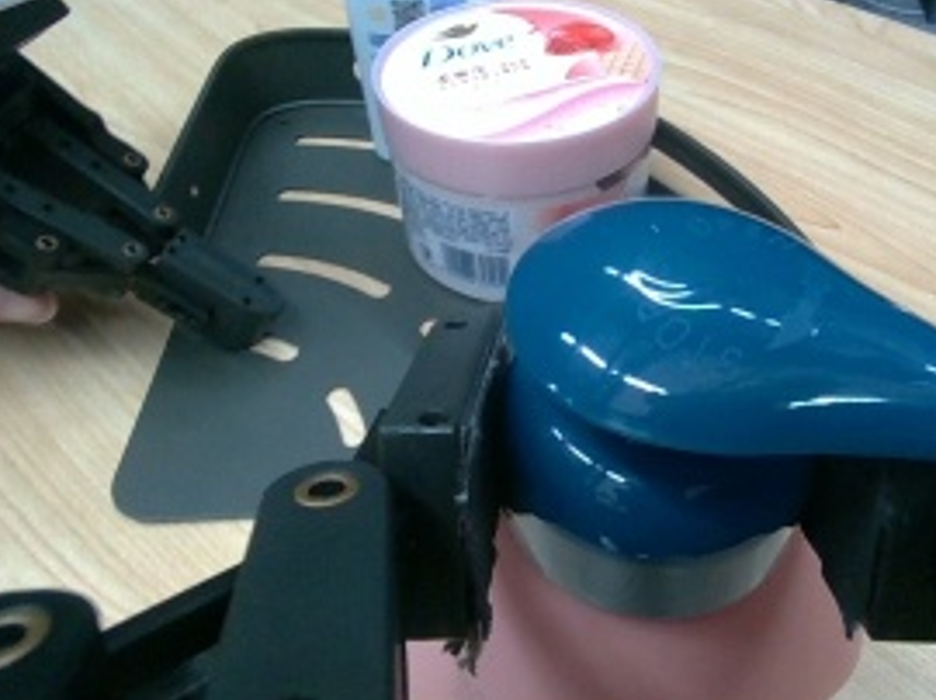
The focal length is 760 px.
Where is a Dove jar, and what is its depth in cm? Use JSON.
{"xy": [514, 77], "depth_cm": 24.4}
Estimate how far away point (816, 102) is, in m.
0.37
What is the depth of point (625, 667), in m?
0.10
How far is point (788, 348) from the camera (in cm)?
7.5
